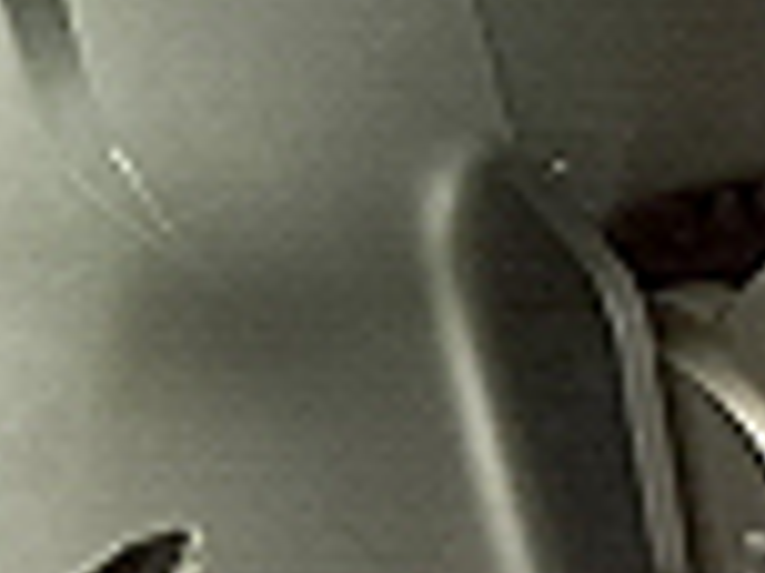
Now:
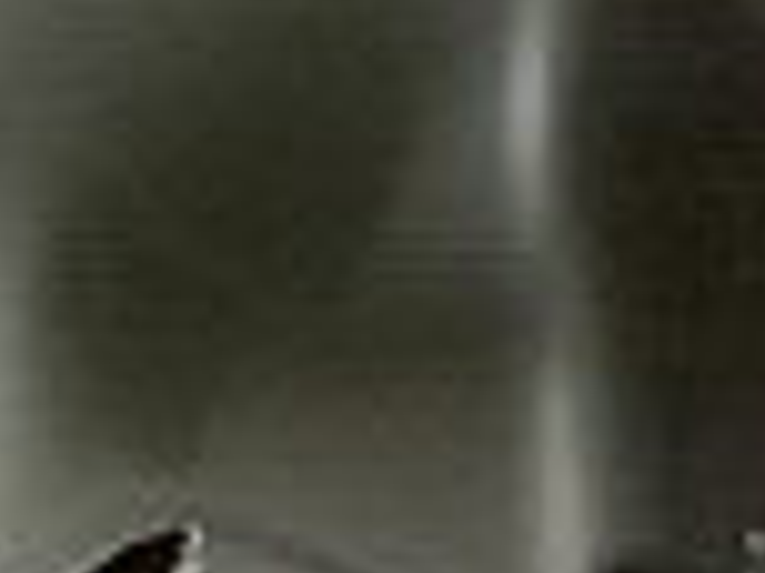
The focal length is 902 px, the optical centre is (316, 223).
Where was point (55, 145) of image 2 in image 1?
[183, 355]
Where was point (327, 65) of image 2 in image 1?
[327, 290]
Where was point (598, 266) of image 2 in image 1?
[504, 387]
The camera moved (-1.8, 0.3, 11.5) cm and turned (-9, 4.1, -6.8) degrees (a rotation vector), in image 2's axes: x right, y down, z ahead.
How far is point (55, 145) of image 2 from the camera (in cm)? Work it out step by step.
Match in image 1: (183, 355)
Lens distortion: small
Without the rotation = (183, 355) rotated by (9, -4.1, 6.8) degrees = (111, 193)
Disparity in x = 111 - 55 = 56 px
Pixels from centre = 111 - 316 = -205 px
Depth = (focal length * move right - pixels from centre * move ahead) / disparity = (902 * (-1.8) - (-205) * 11.5) / 56 = (-1623.6 - (-2357.5)) / 56 = 733.9 / 56 = 13.1 cm
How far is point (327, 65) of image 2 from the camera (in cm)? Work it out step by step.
Match in image 1: (327, 290)
Lens distortion: small
Without the rotation = (327, 290) rotated by (9, -4.1, 6.8) degrees = (263, 145)
Disparity in y = 145 - 65 = 80 px
Pixels from centre = 145 - 223 = -78 px
Depth = (focal length * move down - pixels from centre * move ahead) / disparity = (902 * 0.3 - (-78) * 11.5) / 80 = (270.6 - (-897)) / 80 = 1167.6 / 80 = 14.6 cm
